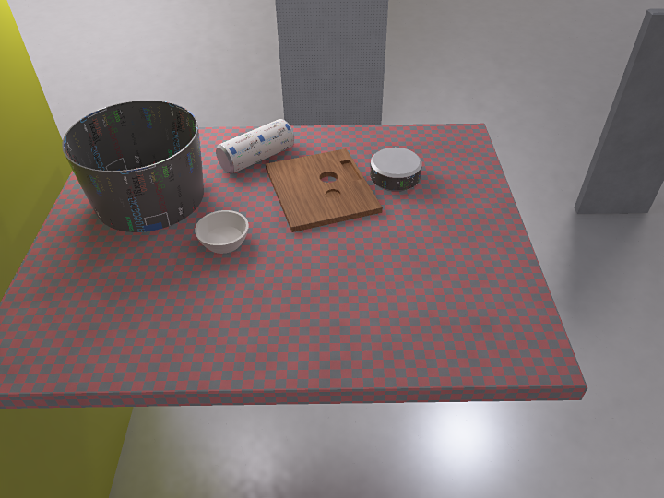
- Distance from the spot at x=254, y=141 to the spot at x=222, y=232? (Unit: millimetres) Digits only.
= 191
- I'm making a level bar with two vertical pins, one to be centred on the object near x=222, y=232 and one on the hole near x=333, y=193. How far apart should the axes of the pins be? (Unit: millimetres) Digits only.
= 190
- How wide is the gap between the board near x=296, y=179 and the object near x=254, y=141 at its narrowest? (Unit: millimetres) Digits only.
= 12
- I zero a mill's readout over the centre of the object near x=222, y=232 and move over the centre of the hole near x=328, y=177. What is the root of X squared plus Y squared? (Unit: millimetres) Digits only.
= 212
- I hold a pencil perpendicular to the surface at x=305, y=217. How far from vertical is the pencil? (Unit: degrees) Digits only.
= 0
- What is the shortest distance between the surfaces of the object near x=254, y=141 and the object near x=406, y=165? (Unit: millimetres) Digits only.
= 148
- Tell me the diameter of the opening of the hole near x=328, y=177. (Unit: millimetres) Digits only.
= 31
